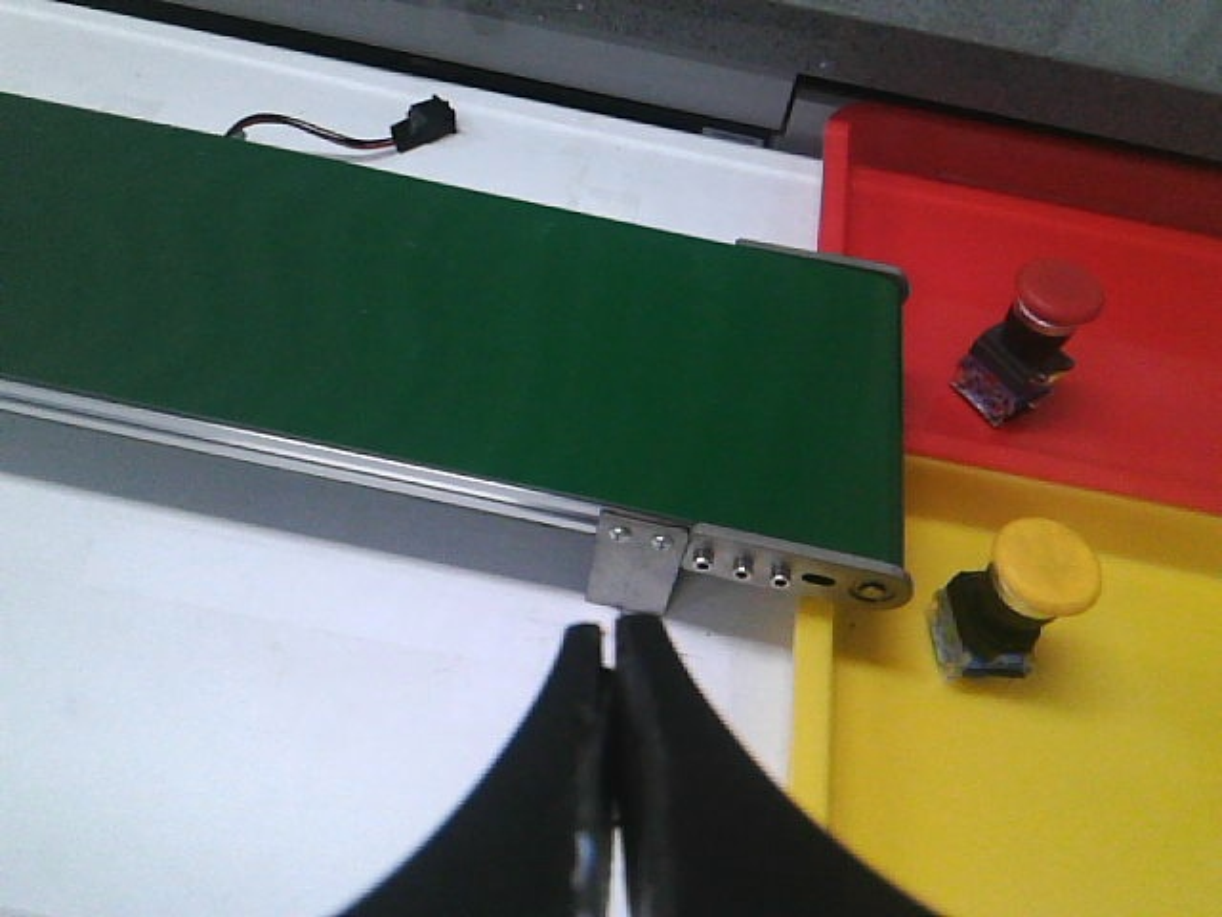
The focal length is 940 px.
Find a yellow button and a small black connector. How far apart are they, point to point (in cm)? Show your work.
Yellow button: pixel (1045, 568), depth ≈ 32.9 cm
Small black connector: pixel (430, 119), depth ≈ 54.1 cm
Gap in the image plane ≈ 34.0 cm
Depth gap = 54.1 − 32.9 = 21.2 cm
Distance = √(gap in the image plane² + depth gap²) = √(34.0² + 21.2²) = 40.1 cm
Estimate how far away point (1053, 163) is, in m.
0.549
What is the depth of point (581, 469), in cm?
34.2
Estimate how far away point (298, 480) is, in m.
0.408
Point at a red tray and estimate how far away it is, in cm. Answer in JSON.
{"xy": [948, 199], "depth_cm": 56.2}
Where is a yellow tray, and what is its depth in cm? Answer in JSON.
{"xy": [1058, 791], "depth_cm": 35.7}
